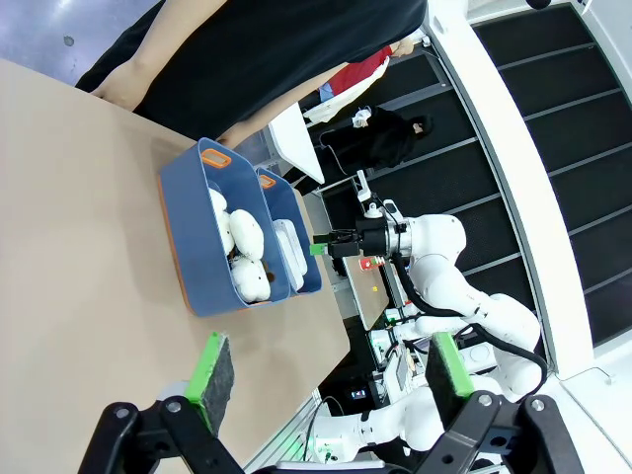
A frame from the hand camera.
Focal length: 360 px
Between the spot at x=413, y=143 and the spot at x=406, y=102, which is at greater depth?
=> The spot at x=406, y=102 is deeper.
Estimate the distance from the camera to the spot at x=558, y=240. (in feet)
=> The camera is 12.9 ft from the spot at x=558, y=240.
Is the distance from the camera to the spot at x=254, y=251 smaller than the distance from the camera to the spot at x=32, y=357?
=> Nope
Tell me the distance from the viewpoint to the spot at x=580, y=260. (in feet)
=> The depth is 12.6 ft.
What's the spatial distance between the spot at x=32, y=357 and the spot at x=511, y=149 (feet)?
=> Roughly 16.3 ft in a straight line.
